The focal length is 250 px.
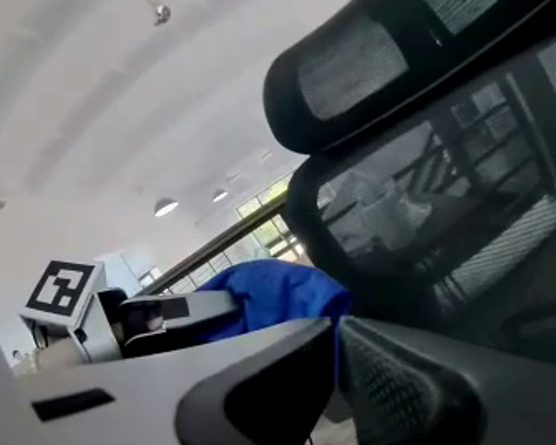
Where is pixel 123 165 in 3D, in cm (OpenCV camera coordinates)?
(-306.8, -104.4, 470.1)

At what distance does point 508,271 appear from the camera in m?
0.174

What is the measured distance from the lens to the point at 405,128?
22.0cm

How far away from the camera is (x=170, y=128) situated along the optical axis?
453.5cm

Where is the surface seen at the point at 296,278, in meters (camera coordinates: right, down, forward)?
(0.016, 0.051, 0.231)

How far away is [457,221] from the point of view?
20.4cm

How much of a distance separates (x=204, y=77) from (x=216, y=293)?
14.725ft

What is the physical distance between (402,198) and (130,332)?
0.940 ft

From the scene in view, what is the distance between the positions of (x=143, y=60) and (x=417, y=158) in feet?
13.034

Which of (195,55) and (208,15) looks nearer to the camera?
(208,15)

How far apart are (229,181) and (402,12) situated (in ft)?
22.454

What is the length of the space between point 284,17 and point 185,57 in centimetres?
167.4

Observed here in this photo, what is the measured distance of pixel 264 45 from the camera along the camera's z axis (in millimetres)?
3722

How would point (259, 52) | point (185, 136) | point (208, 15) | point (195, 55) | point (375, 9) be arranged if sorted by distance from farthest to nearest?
point (185, 136) > point (259, 52) > point (195, 55) > point (208, 15) > point (375, 9)

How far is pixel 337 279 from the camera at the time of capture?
13.23 inches

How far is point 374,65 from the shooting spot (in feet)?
0.702

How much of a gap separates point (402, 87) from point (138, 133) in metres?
5.008

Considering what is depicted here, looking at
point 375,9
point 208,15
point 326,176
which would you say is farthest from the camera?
point 208,15

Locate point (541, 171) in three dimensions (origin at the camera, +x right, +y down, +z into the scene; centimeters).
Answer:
(21.6, -3.8, 13.4)

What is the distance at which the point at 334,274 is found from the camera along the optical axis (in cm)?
33.8

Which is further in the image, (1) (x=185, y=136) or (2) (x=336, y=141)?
(1) (x=185, y=136)

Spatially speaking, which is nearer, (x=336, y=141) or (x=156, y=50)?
(x=336, y=141)

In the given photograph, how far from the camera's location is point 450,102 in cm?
17.9
